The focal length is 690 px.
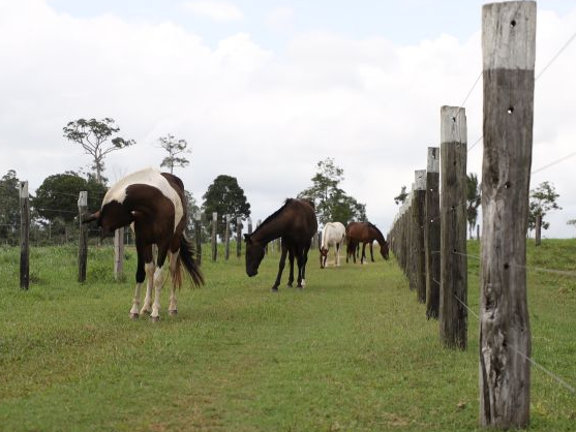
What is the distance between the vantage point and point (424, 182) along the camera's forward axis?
12.5 m

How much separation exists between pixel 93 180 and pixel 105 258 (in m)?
34.4

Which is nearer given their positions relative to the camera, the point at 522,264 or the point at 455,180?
the point at 522,264

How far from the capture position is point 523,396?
15.4ft

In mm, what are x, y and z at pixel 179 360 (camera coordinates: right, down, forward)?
(-1131, 1503, 7093)

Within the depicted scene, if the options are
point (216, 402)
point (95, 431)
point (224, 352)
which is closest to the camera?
point (95, 431)

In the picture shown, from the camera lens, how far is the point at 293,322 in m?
10.3

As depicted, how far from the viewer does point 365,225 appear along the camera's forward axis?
29774mm

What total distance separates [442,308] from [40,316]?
5533mm

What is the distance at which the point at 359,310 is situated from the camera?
11.8 meters

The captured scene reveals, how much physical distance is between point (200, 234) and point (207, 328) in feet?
53.2

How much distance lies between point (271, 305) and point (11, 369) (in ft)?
20.4

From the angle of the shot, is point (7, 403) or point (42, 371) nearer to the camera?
point (7, 403)

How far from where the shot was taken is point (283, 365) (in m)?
6.91

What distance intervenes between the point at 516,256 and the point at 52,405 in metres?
3.55

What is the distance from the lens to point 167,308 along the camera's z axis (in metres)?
11.4

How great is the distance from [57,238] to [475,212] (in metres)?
25.7

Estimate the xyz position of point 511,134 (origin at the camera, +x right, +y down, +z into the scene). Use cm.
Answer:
(149, -54, 470)

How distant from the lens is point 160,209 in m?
10.5

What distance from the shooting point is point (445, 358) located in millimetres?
7152

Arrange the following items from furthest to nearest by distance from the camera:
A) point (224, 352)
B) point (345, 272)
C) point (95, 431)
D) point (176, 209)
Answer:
point (345, 272), point (176, 209), point (224, 352), point (95, 431)

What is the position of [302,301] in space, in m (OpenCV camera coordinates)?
(0.27, 1.64, 13.23)

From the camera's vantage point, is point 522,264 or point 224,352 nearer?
point 522,264
